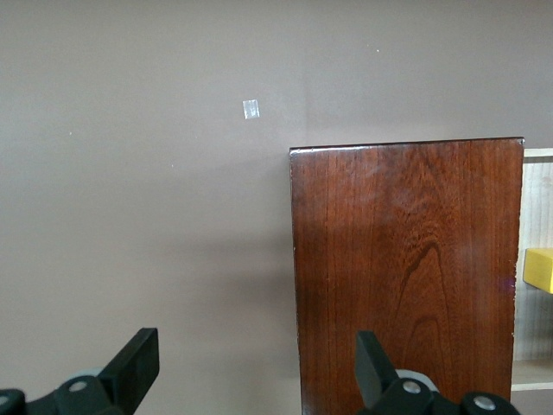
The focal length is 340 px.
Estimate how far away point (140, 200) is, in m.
0.585
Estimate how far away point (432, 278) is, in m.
0.383
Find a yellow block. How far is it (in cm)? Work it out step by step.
Location: (538, 264)
Endpoints: (538, 248), (538, 287)
Apparent span = 287 - 248 = 39 px
True span: about 5.3 cm
Depth = focal length * true span / apparent span = 340 * 5.3 / 39 = 46.2 cm
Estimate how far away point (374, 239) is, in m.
0.376
